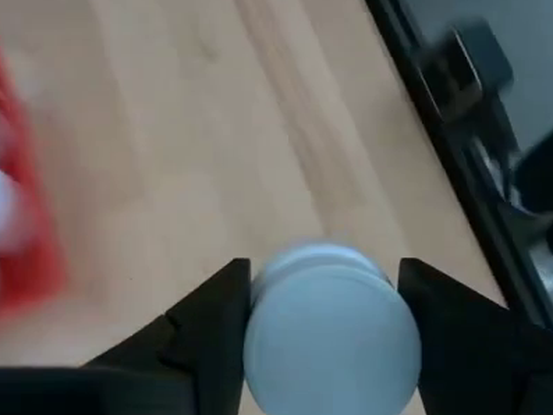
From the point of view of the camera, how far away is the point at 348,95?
31.4 cm

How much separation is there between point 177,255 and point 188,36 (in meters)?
0.150

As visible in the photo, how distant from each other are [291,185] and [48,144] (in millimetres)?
153

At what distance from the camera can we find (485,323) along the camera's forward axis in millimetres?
71

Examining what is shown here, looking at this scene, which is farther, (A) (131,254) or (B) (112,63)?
(B) (112,63)

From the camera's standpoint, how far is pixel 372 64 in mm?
323

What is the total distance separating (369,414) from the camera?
0.095 meters

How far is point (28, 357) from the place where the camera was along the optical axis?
9.55 inches

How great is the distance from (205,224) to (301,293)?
18.6 centimetres

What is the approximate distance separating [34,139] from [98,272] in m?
0.092

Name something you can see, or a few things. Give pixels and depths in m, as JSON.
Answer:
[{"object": "white pill bottle", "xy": [332, 347], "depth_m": 0.095}]

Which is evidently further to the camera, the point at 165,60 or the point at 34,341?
the point at 165,60

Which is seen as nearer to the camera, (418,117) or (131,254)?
(131,254)

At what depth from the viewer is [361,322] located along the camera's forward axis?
0.312 ft

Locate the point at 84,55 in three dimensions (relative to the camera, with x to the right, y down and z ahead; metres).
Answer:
(-0.126, -0.100, 0.291)

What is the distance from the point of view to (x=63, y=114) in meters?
0.279

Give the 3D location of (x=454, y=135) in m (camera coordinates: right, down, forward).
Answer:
(0.117, -0.047, 0.297)

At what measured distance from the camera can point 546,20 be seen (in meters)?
1.174
